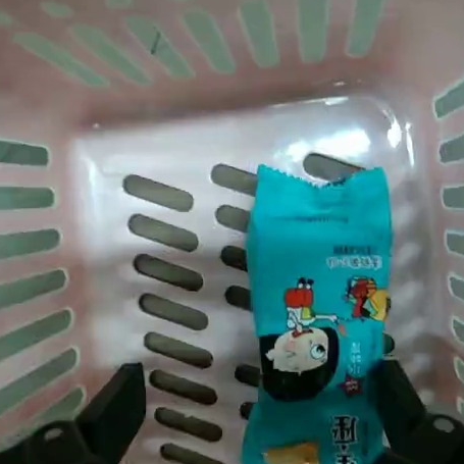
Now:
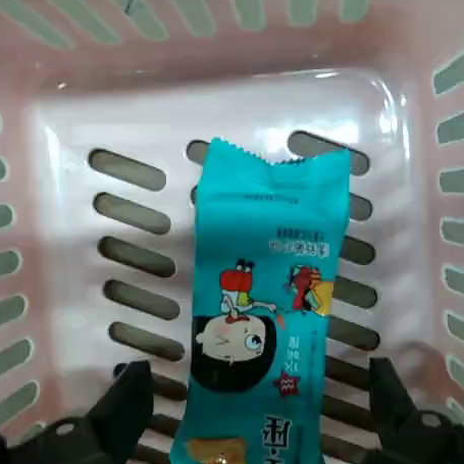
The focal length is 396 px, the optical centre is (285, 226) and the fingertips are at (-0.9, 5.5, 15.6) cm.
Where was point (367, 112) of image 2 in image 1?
[374, 134]
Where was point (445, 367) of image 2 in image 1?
[453, 368]
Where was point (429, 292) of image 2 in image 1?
[438, 298]
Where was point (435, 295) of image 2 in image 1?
[443, 301]
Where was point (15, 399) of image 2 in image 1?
[64, 403]
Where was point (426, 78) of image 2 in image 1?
[428, 103]
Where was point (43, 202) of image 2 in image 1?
[85, 225]
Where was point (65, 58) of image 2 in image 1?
[102, 97]
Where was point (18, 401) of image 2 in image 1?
[67, 404]
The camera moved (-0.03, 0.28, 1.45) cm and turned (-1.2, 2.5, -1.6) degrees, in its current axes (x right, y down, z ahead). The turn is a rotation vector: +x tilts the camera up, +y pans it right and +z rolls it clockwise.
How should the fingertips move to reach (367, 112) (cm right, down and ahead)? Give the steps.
Match in image 1: (374, 134)
Lens distortion: small
Without the rotation = (374, 134) rotated by (1.2, -2.5, 1.6) degrees = (359, 128)
Parallax in y = 128 - 112 = 16 px
Pixels from centre = 128 - 226 = -98 px
Depth = (focal length · move down - pixels from centre · move ahead) / parallax = (396 · 0.28 - (-98) · 1.45) / 16 = (110.88 - (-142.1)) / 16 = 252.98 / 16 = 15.8 cm
Right of the camera = (x - centre x) · depth / focal length = (367 - 285) · 15.8 / 396 = 3.3 cm
Down from the camera = (y - centre y) · depth / focal length = (112 - 226) · 15.8 / 396 = -4.5 cm
Offset = (right, down, depth) - fingertips = (3.3, -4.5, 15.8) - (-0.9, 5.5, 15.6) = (4.2, -10.0, 0.2) cm
Between the fingers? no
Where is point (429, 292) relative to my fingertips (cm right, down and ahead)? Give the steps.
Match in image 1: (438, 298)
Lens distortion: small
Without the rotation = (438, 298) rotated by (1.2, -2.5, 1.6) degrees = (416, 292)
Parallax in x = 416 - 429 = -13 px
Pixels from centre = 416 - 285 = 131 px
Depth = (focal length · move right - pixels from centre · move ahead) / parallax = (396 · (-0.03) - 131 · 1.45) / (-13) = (-11.88 - 189.95) / (-13) = -201.83 / (-13) = 15.5 cm
Right of the camera = (x - centre x) · depth / focal length = (429 - 285) · 15.5 / 396 = 5.6 cm
Down from the camera = (y - centre y) · depth / focal length = (292 - 226) · 15.5 / 396 = 2.6 cm
Offset = (right, down, depth) - fingertips = (5.6, 2.6, 15.5) - (-0.9, 5.5, 15.6) = (6.5, -2.9, -0.1) cm
Between the fingers? no
